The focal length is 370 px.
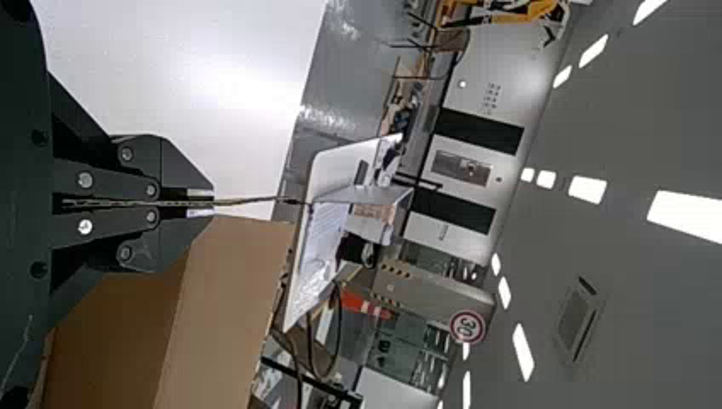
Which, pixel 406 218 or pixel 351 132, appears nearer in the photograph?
pixel 351 132

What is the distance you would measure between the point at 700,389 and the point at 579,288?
76.12 inches

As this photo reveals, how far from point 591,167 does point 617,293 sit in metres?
2.29

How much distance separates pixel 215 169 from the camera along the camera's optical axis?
44.1 cm

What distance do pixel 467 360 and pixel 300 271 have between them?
29.377 ft

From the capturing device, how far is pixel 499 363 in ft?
20.00

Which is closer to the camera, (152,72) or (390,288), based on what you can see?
(152,72)

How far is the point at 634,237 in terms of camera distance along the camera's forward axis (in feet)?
10.75

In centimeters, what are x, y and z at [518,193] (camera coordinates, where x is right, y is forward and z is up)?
(405.3, 948.8, 25.3)

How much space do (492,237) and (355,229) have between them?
975.4cm

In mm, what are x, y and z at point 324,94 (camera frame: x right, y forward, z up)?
(-275, 2735, 807)

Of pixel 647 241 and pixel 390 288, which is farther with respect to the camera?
pixel 390 288

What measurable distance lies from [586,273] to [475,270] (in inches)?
268.08

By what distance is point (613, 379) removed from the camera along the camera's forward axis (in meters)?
2.88

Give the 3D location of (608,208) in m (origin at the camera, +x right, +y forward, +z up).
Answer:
(2.697, 3.987, -0.061)

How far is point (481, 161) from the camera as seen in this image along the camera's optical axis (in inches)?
406.95

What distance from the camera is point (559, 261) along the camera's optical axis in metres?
4.95

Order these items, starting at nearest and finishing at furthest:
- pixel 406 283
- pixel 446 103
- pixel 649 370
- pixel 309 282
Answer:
pixel 309 282 < pixel 649 370 < pixel 406 283 < pixel 446 103

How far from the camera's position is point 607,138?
187.21 inches

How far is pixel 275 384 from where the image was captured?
3.75m

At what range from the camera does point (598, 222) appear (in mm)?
4135

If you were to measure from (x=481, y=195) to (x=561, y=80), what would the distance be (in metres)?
3.47

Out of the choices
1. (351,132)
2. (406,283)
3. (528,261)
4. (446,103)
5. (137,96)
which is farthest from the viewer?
(446,103)
